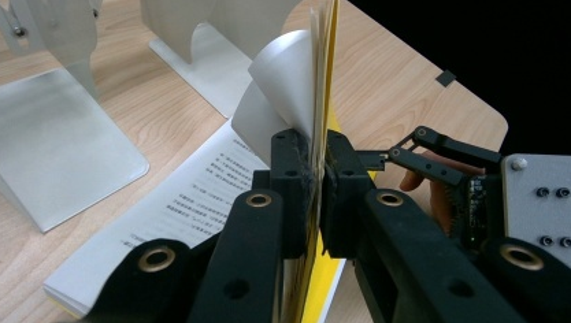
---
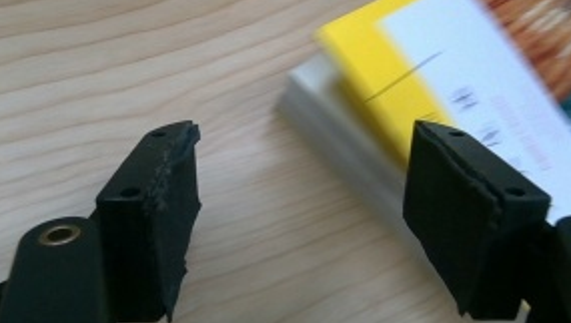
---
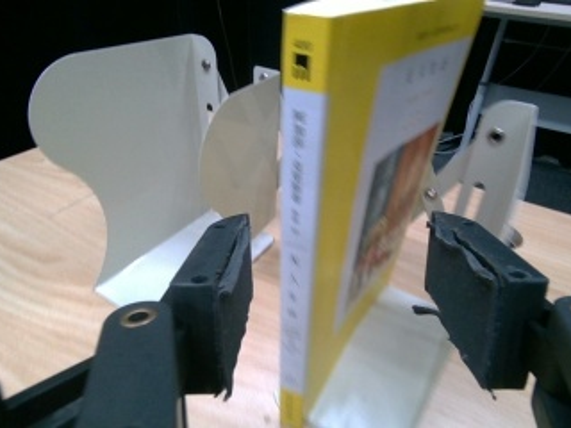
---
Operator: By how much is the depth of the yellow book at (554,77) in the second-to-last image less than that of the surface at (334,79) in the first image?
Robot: 237 mm
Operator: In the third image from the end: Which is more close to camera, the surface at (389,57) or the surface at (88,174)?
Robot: The surface at (88,174)
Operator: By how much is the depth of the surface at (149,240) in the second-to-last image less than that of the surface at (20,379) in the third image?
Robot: 185 mm
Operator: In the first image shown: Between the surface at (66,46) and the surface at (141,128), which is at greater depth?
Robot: The surface at (141,128)
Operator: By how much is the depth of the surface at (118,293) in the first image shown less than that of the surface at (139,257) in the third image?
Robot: 296 mm
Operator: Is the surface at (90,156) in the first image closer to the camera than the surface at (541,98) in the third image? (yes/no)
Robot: Yes
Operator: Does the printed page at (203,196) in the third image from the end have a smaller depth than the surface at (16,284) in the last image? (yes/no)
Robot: Yes
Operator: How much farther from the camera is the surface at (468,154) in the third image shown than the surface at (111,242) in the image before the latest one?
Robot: 168 mm
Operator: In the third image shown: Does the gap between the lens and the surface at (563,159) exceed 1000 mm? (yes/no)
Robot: Yes
